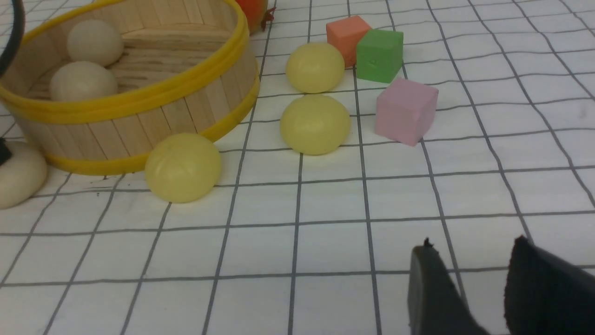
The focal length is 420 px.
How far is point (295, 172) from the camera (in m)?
0.325
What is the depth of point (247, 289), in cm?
25.5
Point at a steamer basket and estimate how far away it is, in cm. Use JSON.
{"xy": [201, 37], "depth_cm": 43.8}
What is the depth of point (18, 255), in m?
0.305
